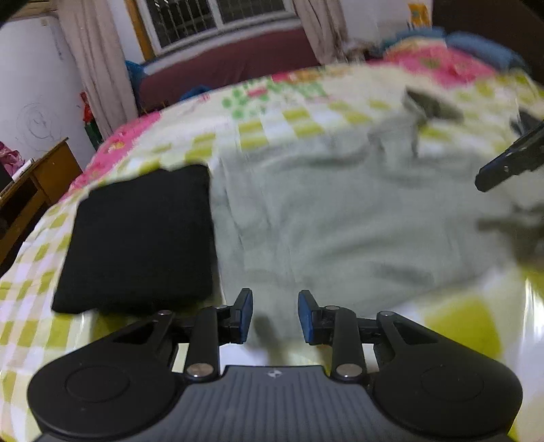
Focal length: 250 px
| nearest pick (the folded black garment at [135, 238], the green-and-white checked sheet at [272, 122]) | The folded black garment. |
| nearest pick (the spot at pixel [265, 26], the spot at pixel [339, 341]) | The spot at pixel [339, 341]. |
| nearest pick (the spot at pixel [205, 23], the spot at pixel [279, 138]) | The spot at pixel [279, 138]. |
| distance camera to the spot at pixel [204, 84] | 181 centimetres. |
| the spot at pixel [219, 26] camera range | 169 centimetres. |
| depth to the spot at pixel [160, 65] | 177 centimetres. |
| the spot at pixel [219, 26] / the green-and-white checked sheet at [272, 122] distance | 207 centimetres. |
| 3D dist the spot at pixel [339, 341] to the folded black garment at [135, 238] | 24 centimetres. |
